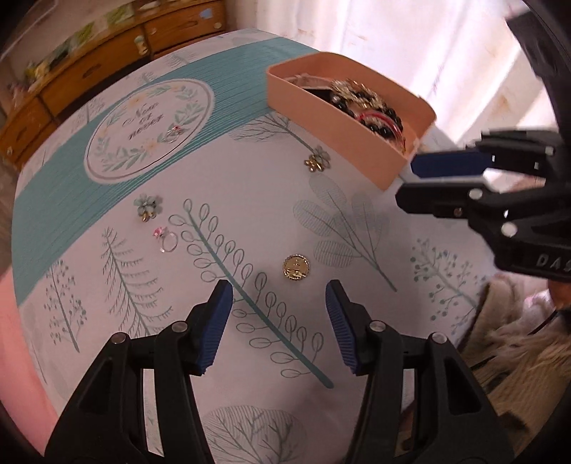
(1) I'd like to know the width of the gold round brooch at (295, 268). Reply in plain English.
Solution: Measured across, the gold round brooch at (295, 268) comes to 21mm.
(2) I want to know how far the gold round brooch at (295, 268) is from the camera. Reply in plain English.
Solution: From where the picture was taken, the gold round brooch at (295, 268) is about 164mm away.
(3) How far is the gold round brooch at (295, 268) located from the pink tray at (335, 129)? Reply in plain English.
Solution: A string stretched from the gold round brooch at (295, 268) to the pink tray at (335, 129) would measure 132mm.
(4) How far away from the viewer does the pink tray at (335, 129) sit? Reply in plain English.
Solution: Looking through the camera, the pink tray at (335, 129) is about 188mm away.
